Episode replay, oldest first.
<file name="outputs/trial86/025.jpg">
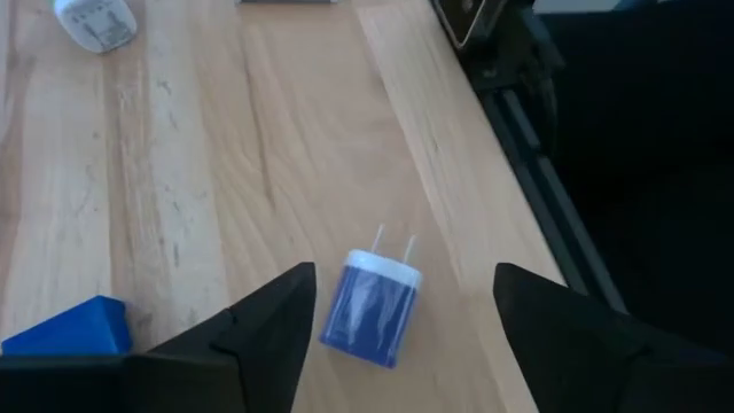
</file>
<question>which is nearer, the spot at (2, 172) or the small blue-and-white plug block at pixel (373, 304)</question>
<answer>The small blue-and-white plug block at pixel (373, 304)</answer>
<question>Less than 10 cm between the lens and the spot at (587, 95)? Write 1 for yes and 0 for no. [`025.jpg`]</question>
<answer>0</answer>
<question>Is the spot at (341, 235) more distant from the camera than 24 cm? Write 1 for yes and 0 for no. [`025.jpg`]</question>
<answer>0</answer>
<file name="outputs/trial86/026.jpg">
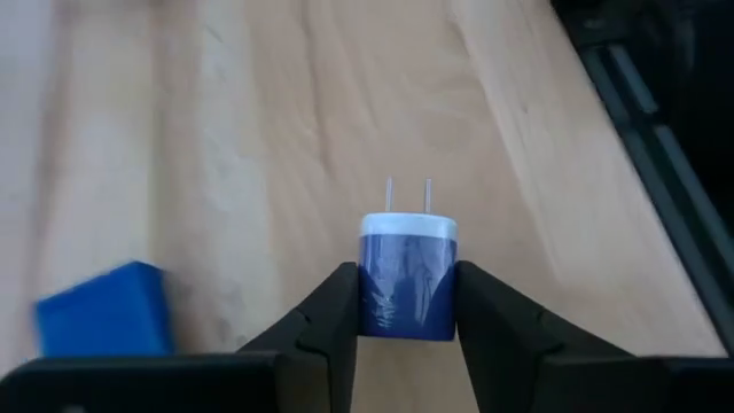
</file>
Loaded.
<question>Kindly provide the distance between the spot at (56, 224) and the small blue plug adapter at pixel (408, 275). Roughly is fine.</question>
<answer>14 cm</answer>
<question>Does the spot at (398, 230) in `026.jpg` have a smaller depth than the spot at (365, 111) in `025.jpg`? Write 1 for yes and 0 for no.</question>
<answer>1</answer>
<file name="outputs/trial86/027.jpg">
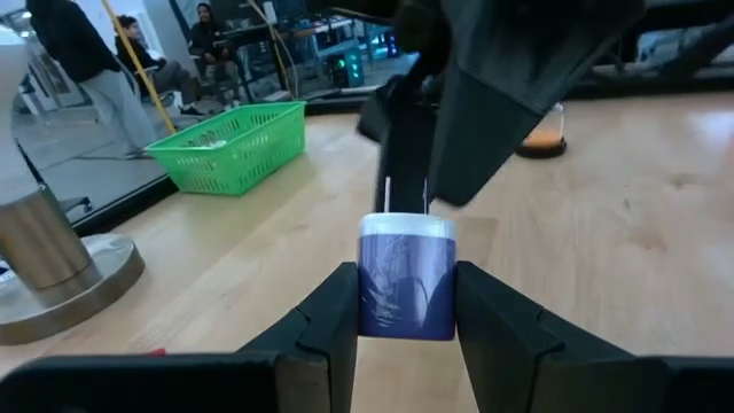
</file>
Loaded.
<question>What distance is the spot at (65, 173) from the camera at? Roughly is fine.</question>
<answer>340 cm</answer>
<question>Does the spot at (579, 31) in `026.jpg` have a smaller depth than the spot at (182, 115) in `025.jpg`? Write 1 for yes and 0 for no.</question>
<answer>1</answer>
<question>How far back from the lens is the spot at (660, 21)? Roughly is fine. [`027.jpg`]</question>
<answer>66 cm</answer>
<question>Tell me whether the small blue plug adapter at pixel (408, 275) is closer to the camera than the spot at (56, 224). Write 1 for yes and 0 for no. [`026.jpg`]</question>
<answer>1</answer>
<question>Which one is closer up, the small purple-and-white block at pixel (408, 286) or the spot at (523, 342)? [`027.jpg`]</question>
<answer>The spot at (523, 342)</answer>
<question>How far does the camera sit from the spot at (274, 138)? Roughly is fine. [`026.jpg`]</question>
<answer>15 cm</answer>
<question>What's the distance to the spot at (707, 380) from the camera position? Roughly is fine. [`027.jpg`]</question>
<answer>4 cm</answer>
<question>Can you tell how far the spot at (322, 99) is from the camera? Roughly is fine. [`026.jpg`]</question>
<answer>16 cm</answer>
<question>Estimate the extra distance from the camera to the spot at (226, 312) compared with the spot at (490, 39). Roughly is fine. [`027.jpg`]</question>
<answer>12 cm</answer>
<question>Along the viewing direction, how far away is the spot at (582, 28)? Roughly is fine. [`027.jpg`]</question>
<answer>11 cm</answer>
